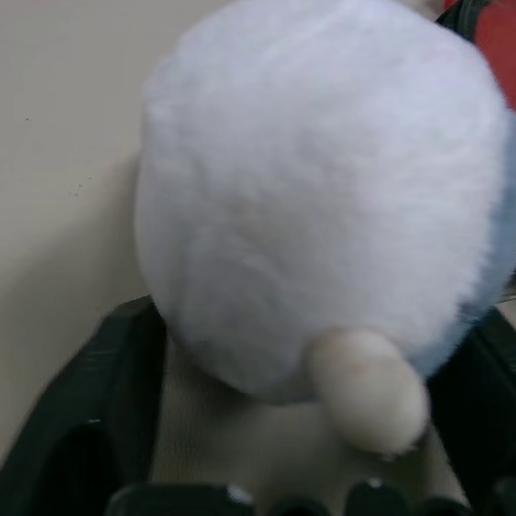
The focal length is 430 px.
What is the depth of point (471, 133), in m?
0.062
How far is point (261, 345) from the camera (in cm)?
6.2
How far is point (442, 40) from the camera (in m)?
0.066
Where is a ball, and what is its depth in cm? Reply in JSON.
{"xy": [332, 210], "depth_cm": 5.6}
